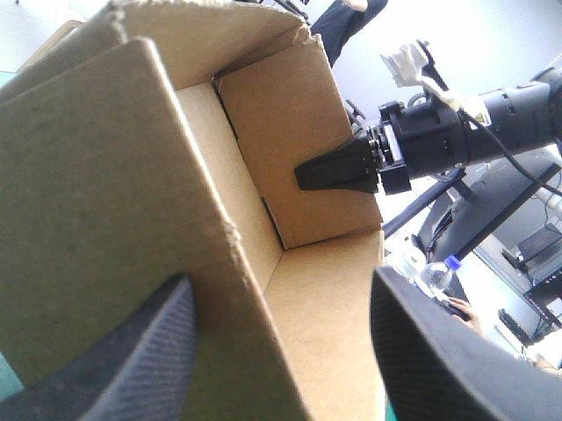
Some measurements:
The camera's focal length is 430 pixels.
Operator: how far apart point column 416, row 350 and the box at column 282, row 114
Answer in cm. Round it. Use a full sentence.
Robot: The vector from point column 416, row 350 to the box at column 282, row 114 has a length of 27 cm.
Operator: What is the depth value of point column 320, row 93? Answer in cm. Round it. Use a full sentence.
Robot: From the look of it, point column 320, row 93 is 33 cm from the camera.
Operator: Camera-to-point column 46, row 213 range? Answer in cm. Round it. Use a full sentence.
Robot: Seen from the camera, point column 46, row 213 lies at a depth of 12 cm.
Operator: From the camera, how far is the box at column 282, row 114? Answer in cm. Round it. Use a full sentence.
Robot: Measured from the camera, the box at column 282, row 114 is 34 cm away.
